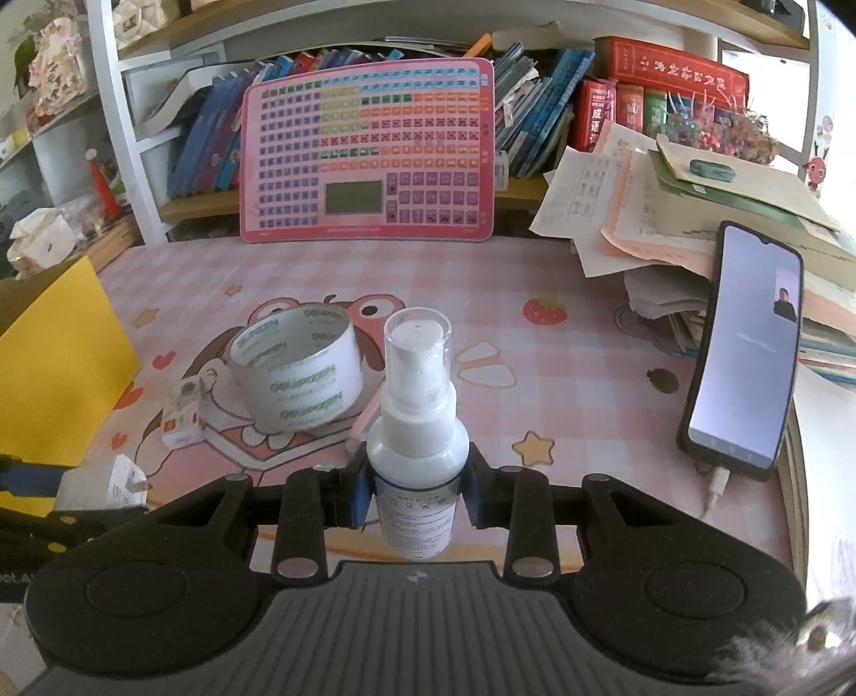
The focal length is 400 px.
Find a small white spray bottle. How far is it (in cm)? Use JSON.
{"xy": [417, 440], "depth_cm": 9.9}
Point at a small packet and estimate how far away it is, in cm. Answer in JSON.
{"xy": [182, 426], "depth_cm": 23.0}
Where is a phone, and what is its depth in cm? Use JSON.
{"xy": [732, 424], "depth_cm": 17.7}
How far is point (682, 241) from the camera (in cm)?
22.9
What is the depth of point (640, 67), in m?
0.342
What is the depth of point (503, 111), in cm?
41.1
